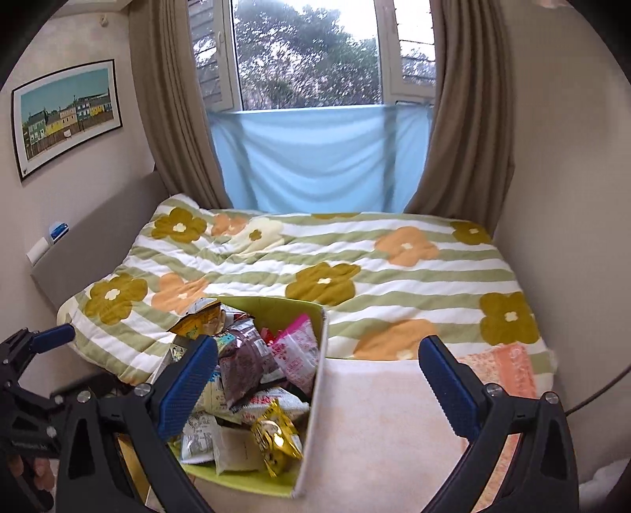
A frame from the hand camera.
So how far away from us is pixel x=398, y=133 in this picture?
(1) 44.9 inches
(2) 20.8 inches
1
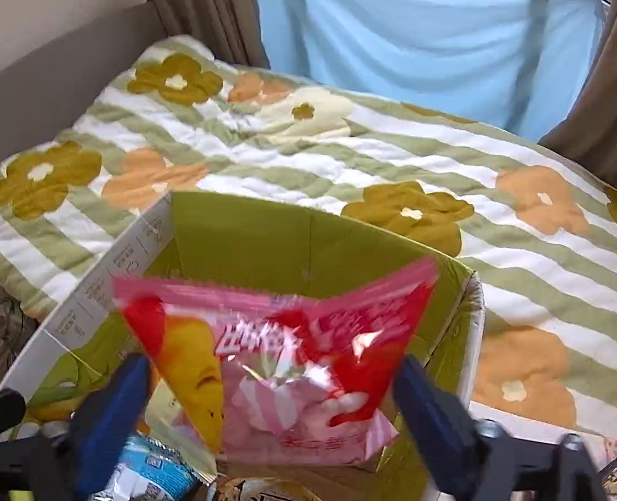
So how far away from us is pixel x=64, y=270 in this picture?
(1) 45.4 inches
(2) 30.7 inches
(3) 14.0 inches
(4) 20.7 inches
4
